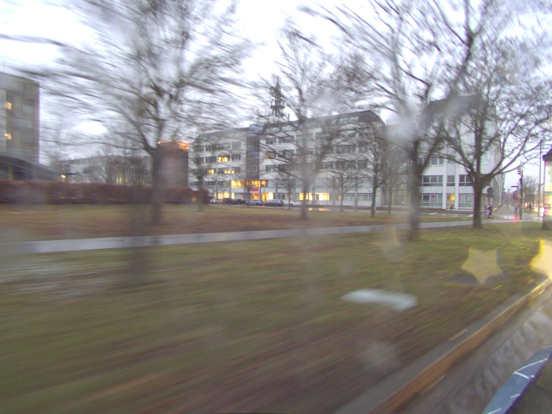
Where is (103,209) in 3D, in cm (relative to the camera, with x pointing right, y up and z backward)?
(-1407, -18, -2693)

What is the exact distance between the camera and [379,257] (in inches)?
326

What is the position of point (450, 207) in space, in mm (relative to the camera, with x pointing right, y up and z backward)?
(32018, -41, -65852)

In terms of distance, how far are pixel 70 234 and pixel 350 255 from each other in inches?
350

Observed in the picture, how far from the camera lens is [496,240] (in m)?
12.4

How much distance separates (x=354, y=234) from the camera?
13.9 m

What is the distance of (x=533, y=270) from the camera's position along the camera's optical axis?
24.3 feet

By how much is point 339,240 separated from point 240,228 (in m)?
4.98

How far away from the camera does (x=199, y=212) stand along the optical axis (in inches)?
1056

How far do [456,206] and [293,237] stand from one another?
65.7 metres

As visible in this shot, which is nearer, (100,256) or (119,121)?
(100,256)

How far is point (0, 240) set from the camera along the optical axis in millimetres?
9126

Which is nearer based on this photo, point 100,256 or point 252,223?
point 100,256

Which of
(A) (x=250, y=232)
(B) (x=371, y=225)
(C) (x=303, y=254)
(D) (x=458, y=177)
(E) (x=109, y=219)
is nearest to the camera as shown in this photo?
(C) (x=303, y=254)

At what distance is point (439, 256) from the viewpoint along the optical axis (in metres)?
8.61

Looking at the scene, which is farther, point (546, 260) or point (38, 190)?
point (38, 190)

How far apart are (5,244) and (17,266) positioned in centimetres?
339

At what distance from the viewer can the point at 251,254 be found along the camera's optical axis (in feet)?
27.1

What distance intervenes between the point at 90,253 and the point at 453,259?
843 centimetres

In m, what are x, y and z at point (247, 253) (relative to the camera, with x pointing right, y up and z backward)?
(-0.72, -1.09, -8.39)

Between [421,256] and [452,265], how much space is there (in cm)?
91

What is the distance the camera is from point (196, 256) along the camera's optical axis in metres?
7.68

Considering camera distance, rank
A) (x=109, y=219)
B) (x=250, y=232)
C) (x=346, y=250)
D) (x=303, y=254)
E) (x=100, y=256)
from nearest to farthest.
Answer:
(x=100, y=256)
(x=303, y=254)
(x=346, y=250)
(x=250, y=232)
(x=109, y=219)
